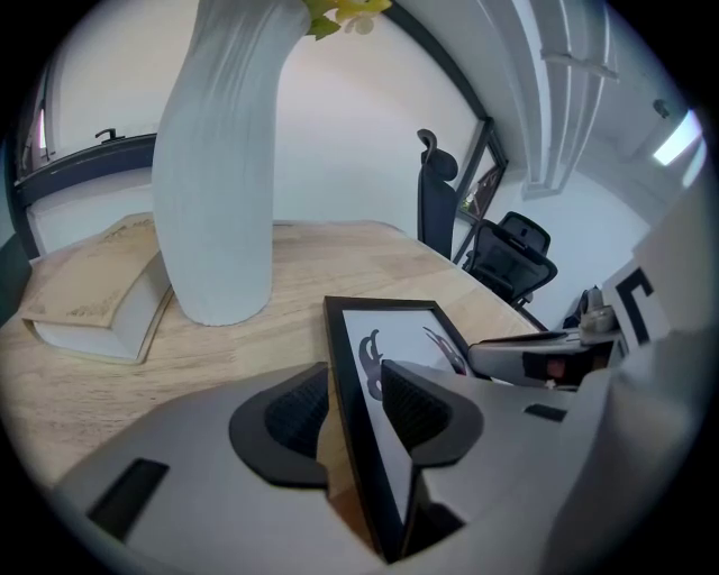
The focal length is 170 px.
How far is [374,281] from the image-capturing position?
0.797 feet

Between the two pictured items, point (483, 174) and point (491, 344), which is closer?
point (491, 344)

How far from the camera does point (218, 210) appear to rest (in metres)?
0.08

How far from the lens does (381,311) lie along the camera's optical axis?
18.1 cm

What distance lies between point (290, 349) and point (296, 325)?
0.03 meters

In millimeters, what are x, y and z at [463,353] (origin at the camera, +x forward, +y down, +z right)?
(159, 77, 116)

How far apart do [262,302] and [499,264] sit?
1.12 meters

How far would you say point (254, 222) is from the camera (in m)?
0.10

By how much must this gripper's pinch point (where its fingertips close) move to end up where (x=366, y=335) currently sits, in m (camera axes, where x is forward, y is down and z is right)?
(0.040, -0.005, 0.001)

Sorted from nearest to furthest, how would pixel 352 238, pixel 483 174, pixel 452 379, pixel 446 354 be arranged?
pixel 452 379 < pixel 446 354 < pixel 352 238 < pixel 483 174

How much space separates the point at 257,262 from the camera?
0.393 feet

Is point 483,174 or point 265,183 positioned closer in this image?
point 265,183

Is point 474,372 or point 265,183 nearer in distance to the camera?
point 265,183

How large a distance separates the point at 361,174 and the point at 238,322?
83.1 centimetres

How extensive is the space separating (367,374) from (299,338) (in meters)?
0.06

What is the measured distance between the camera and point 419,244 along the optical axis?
47.9 centimetres

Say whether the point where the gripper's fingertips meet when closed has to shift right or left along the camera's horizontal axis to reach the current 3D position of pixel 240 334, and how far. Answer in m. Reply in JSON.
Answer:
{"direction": "left", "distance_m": 0.103}

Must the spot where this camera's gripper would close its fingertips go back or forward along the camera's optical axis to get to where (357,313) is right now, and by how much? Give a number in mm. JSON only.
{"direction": "forward", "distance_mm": 58}

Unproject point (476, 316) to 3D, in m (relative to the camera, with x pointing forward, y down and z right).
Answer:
(0.245, 0.057, 0.201)

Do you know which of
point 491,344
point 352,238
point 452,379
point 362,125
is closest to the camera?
point 452,379

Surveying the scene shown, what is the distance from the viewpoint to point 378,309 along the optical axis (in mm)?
182

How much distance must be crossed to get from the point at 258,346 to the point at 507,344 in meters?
0.20

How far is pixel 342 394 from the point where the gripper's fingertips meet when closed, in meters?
0.03

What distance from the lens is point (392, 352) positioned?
0.464 ft

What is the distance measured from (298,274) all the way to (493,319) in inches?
13.13

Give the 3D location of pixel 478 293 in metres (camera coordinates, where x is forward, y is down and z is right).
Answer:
(0.323, 0.025, 0.265)

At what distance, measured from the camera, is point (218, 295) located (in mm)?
104
